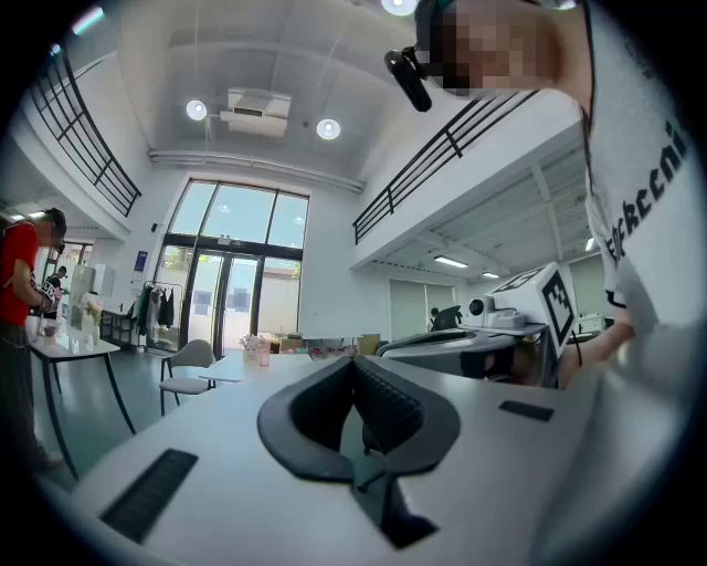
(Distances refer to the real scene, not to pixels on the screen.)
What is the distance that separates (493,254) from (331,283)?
4.235 metres

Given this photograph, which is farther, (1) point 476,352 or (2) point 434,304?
(2) point 434,304

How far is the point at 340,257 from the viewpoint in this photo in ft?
13.391

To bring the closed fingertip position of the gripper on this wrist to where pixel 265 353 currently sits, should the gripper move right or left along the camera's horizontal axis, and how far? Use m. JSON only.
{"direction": "left", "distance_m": 0.605}

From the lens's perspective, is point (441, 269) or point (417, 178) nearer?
point (417, 178)

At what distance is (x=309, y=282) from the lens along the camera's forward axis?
143.90 inches

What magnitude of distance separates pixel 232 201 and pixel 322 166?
8.364 feet

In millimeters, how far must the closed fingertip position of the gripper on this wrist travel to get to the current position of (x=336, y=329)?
3713

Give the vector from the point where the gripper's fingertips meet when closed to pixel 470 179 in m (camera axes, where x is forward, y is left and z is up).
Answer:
(1.324, -1.316, 1.150)

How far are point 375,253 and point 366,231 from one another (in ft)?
2.998

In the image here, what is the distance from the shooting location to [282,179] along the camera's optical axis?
3816mm

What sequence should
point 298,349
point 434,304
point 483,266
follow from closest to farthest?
point 298,349
point 483,266
point 434,304

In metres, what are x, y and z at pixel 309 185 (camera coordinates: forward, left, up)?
(4.125, 1.095, 2.565)

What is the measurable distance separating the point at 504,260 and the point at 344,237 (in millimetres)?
4668

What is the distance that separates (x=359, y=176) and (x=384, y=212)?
180.8 cm

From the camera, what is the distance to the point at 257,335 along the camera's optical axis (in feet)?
10.518

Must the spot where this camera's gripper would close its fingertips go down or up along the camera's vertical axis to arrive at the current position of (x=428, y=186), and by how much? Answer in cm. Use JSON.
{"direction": "up", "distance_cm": 136.1}

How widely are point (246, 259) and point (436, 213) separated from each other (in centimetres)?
388.2

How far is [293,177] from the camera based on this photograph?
395.6 centimetres

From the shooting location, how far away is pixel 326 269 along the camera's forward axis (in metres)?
3.871

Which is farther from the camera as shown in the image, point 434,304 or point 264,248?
point 434,304

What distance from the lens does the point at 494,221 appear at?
220.0cm

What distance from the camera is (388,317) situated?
427.7 cm

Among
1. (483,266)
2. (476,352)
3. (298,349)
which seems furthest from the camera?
(483,266)

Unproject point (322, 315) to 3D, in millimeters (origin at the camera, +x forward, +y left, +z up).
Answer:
(3593, 619, -816)

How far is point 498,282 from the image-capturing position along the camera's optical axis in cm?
452.4

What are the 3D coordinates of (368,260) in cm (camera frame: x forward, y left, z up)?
(359.4, -40.3, 40.6)
